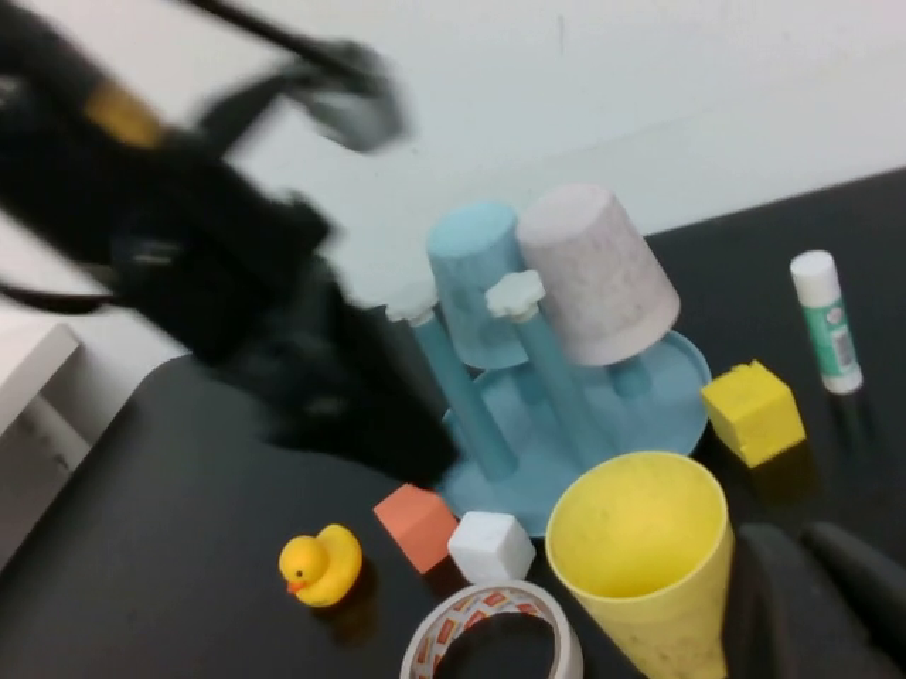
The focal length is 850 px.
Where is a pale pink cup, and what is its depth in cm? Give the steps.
Pixel: (595, 276)
Endpoints: (553, 191), (638, 353)
Apparent span = √((638 - 553)² + (353 - 191)²) = 183 px
Real span ≈ 9.4 cm
Distance from the camera = focal length × real span / apparent span = 850 × 9.4 / 183 = 43.7 cm
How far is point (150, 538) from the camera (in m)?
0.60
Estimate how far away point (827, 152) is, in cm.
55.2
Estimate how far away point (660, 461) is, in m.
0.35
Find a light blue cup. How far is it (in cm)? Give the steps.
Pixel: (479, 276)
Endpoints: (467, 205), (490, 369)
Apparent span = √((490 - 467)² + (369 - 205)²) = 166 px
Real span ≈ 9.0 cm
Distance from the camera = focal length × real span / apparent span = 850 × 9.0 / 166 = 46.1 cm
